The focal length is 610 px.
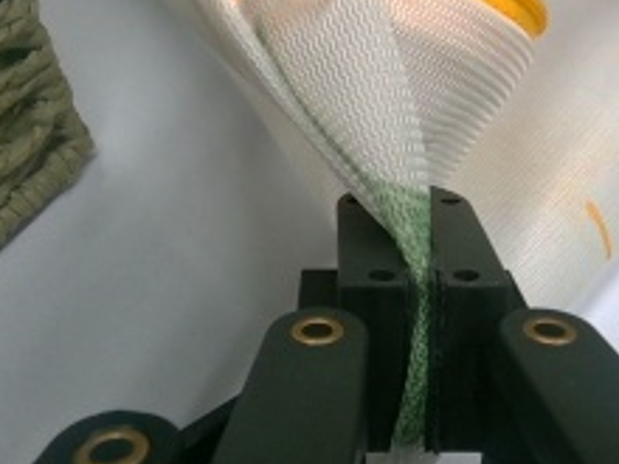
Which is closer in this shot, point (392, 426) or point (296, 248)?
point (392, 426)

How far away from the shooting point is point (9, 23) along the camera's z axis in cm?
10.3

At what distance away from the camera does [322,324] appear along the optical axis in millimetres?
78

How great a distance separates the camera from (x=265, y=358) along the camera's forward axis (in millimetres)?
71

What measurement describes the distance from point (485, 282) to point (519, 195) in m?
0.067

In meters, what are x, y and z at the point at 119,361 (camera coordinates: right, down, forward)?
(-0.037, 0.025, 0.120)

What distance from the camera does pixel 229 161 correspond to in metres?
0.144

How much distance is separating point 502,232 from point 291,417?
0.281 feet

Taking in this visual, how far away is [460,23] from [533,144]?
0.052 m

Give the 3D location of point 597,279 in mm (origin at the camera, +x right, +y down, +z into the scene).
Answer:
(64, 11, 131)

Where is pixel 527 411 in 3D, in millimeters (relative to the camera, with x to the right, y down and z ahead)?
(24, 20, 64)

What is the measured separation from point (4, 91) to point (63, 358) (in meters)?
0.050

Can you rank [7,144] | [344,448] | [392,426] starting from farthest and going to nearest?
1. [7,144]
2. [392,426]
3. [344,448]

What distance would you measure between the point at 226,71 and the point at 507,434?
11.5cm

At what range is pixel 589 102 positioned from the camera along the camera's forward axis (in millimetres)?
160

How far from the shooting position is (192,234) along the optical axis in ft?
0.442

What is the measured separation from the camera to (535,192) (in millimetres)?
141

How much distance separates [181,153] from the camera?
144mm

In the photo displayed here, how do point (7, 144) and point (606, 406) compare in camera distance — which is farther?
point (7, 144)

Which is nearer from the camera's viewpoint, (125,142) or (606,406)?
(606,406)

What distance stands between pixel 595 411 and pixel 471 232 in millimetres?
41

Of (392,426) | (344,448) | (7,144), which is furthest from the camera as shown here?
(7,144)

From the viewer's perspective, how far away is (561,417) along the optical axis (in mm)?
58
